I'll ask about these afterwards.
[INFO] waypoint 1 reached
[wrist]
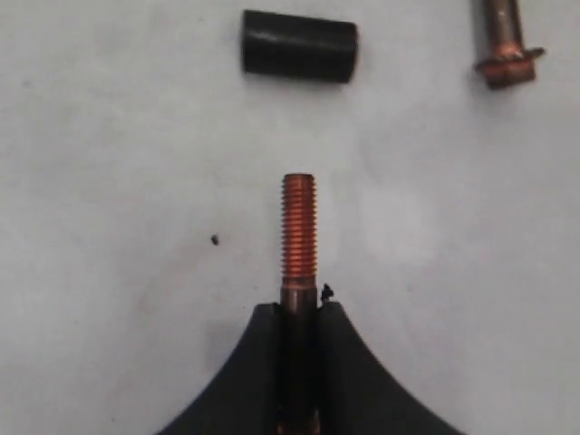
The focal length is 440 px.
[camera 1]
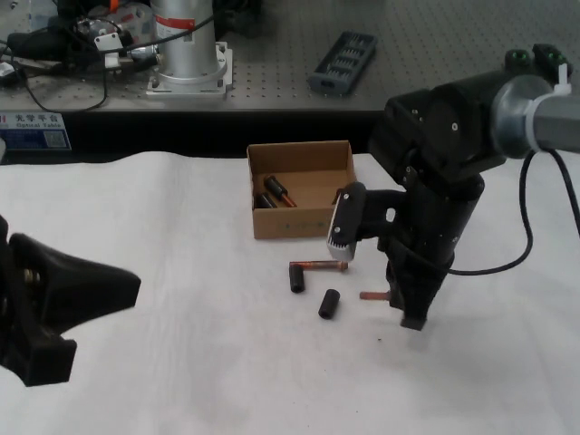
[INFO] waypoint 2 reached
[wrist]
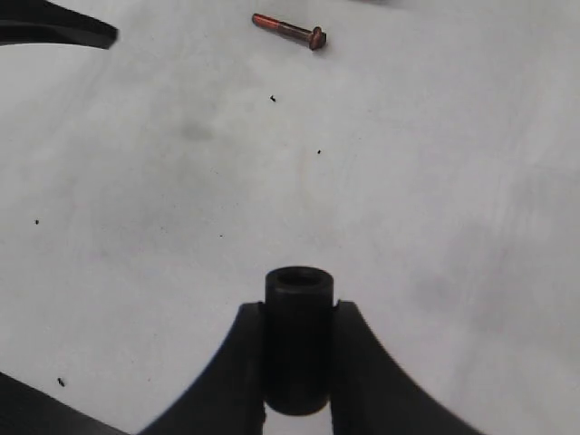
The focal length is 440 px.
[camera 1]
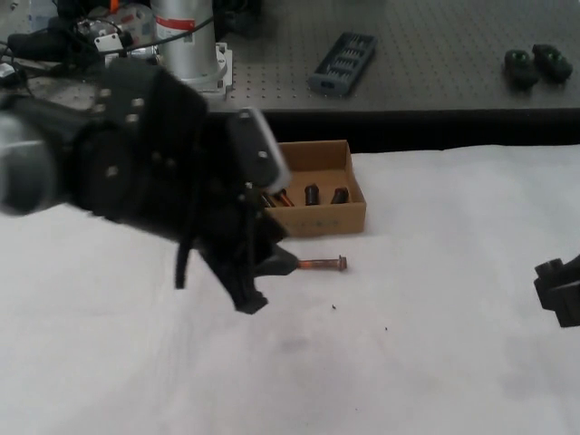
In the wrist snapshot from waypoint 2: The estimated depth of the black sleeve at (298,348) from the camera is 4.2 inches.
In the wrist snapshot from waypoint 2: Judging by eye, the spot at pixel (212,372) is 3.4 inches from the camera.
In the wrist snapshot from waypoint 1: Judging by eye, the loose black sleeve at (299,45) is 5.0 inches from the camera.
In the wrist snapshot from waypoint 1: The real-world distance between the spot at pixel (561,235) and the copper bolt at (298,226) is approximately 4.5 inches.
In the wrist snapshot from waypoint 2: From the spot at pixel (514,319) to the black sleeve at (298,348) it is 11.0 inches.
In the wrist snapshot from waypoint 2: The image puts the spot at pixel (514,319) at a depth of 13.0 inches.
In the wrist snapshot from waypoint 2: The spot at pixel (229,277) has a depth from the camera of 14.3 inches.
